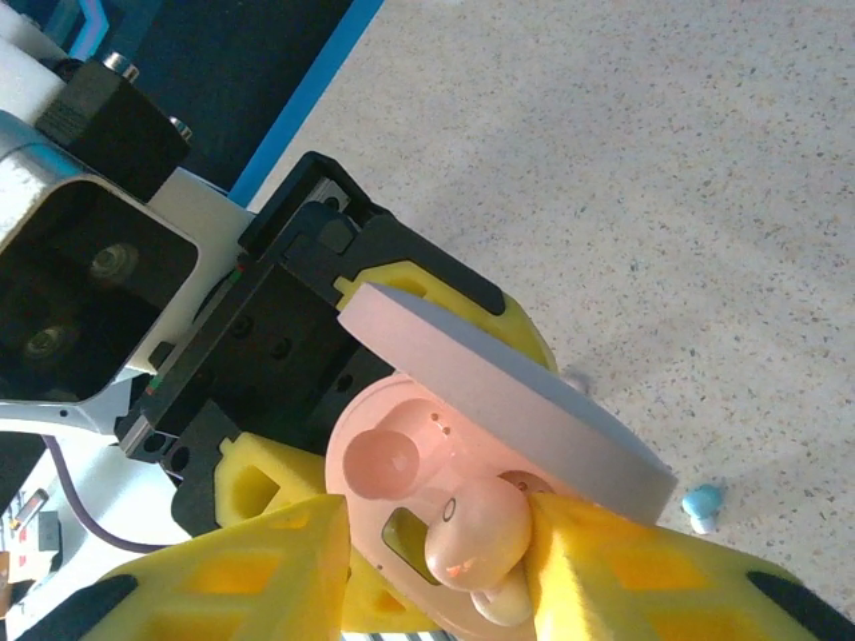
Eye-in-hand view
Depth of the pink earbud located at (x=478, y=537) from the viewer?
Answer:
approx. 8.3 centimeters
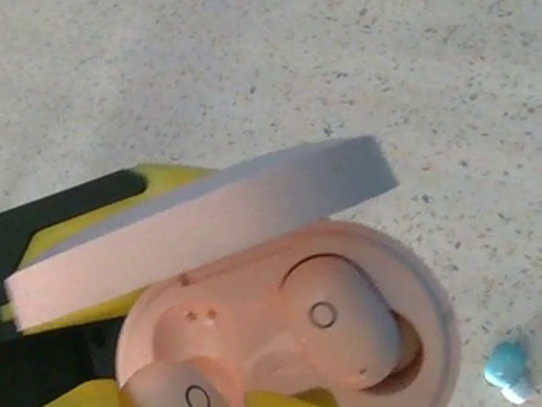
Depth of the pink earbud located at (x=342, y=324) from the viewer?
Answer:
approx. 10.0 centimeters
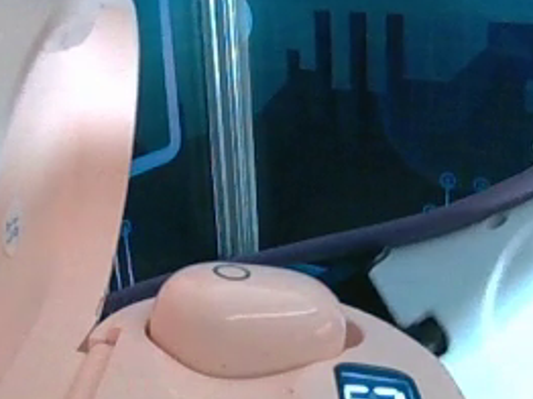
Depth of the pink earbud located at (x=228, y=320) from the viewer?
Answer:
approx. 7.9 centimeters
